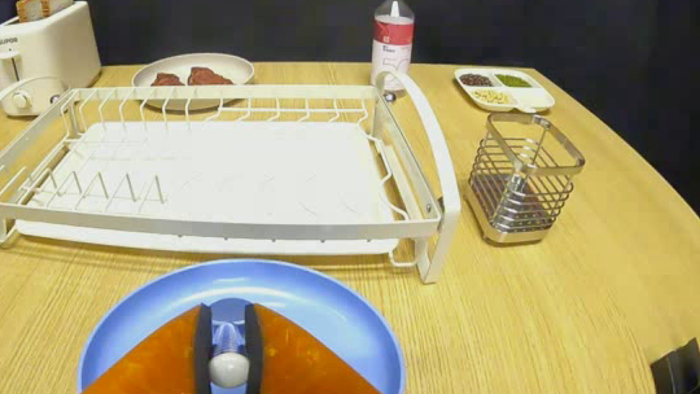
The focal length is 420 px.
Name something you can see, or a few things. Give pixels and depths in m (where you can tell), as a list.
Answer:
- water bottle (392, 31)
- white dish rack (213, 204): 0.376 m
- thin spoon (228, 367)
- wire basket (521, 176)
- white toaster (42, 53): 0.421 m
- divided snack dish (503, 87): 0.654 m

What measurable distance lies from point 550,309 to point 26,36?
676mm

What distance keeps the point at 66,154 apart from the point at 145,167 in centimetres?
10.6

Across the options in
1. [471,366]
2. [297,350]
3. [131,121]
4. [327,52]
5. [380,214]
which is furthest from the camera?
[327,52]

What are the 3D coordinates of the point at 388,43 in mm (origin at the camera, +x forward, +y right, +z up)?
(571, 65, 245)

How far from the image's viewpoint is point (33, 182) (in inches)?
13.72

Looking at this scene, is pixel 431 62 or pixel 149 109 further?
pixel 431 62

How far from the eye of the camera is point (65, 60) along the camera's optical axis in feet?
1.57

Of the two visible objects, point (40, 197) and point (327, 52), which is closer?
point (40, 197)

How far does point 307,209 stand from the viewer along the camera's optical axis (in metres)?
0.39

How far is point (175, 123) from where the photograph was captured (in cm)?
48.6

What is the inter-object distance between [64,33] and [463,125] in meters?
0.59

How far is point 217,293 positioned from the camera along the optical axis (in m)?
0.29

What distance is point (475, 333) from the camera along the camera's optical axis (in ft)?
0.94

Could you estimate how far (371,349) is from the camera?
27.0 centimetres

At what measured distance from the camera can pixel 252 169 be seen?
0.43m

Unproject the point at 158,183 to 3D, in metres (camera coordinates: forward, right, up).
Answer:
(0.389, -0.187, 0.013)

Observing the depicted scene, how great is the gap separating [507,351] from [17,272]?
1.290ft
